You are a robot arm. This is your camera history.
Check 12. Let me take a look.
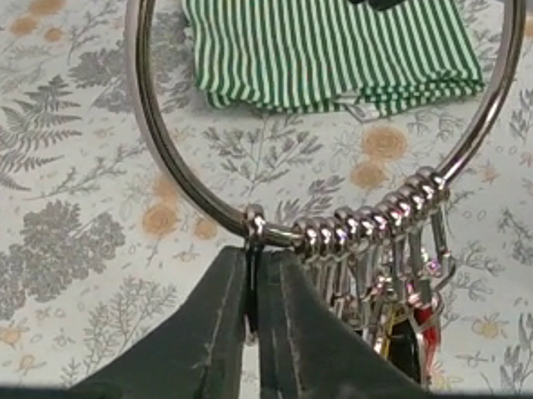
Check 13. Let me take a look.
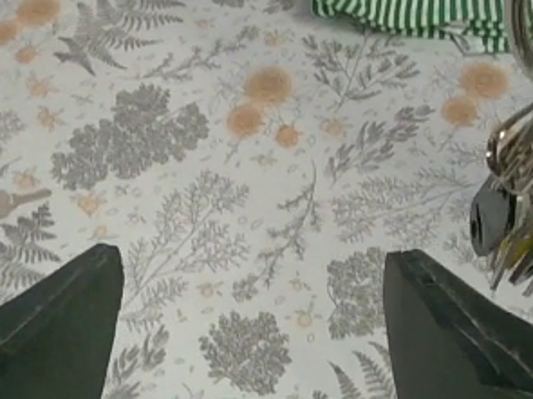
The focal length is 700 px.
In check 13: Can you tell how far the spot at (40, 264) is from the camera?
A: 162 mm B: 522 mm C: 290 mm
B
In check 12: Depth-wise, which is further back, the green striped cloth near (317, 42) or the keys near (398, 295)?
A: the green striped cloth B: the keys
A
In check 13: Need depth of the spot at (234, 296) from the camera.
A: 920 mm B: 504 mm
B
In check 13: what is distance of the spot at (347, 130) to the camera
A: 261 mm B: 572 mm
B
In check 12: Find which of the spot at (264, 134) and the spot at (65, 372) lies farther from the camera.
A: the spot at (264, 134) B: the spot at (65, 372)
A
